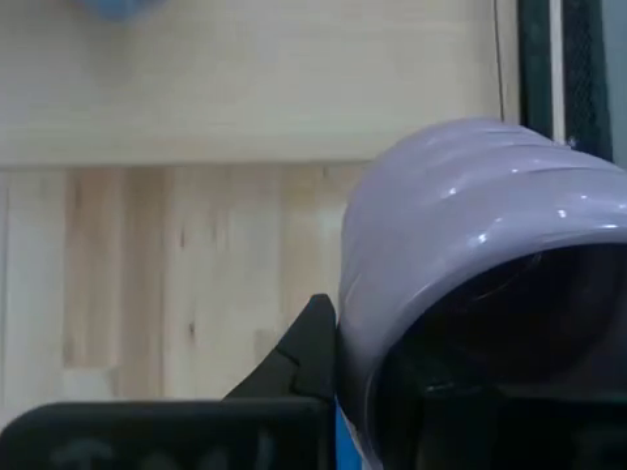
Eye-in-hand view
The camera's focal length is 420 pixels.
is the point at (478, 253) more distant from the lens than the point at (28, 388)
No

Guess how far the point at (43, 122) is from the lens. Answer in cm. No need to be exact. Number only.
20

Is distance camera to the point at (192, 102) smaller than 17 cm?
No

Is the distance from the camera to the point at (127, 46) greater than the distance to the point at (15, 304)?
No

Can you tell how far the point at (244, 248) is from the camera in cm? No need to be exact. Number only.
36

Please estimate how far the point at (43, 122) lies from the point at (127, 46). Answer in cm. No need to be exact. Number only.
6

